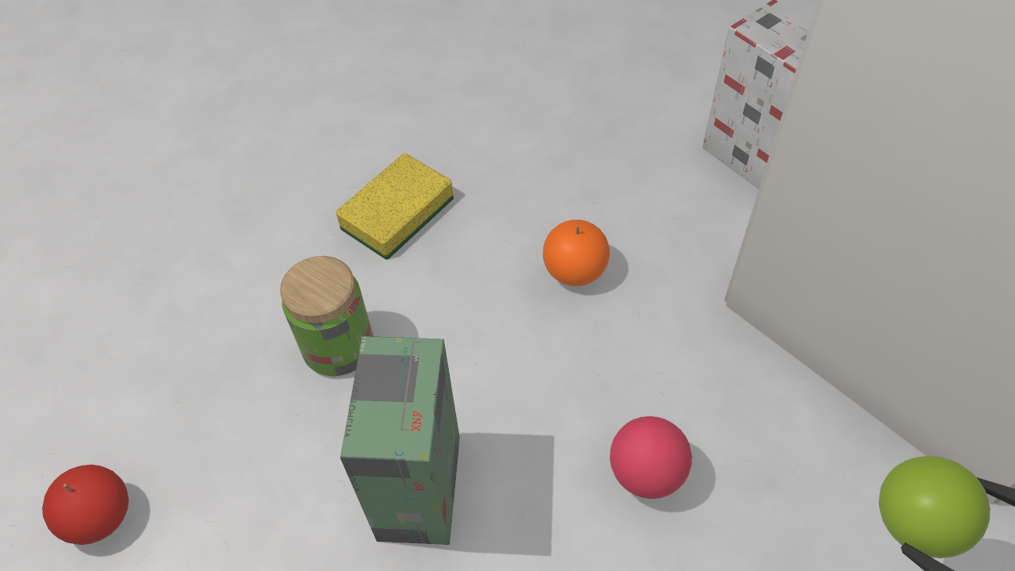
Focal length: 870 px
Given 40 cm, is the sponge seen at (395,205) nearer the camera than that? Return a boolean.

False

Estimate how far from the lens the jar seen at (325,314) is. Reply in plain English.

The camera is 72.3 cm from the jar seen at (325,314).

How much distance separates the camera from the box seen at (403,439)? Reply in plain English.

58.5 cm.

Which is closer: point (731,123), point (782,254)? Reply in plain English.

Closer: point (782,254)

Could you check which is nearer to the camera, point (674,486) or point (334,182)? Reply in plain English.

Pretty sure it's point (674,486).

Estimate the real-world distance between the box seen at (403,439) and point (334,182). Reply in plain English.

The distance is about 43.7 cm.

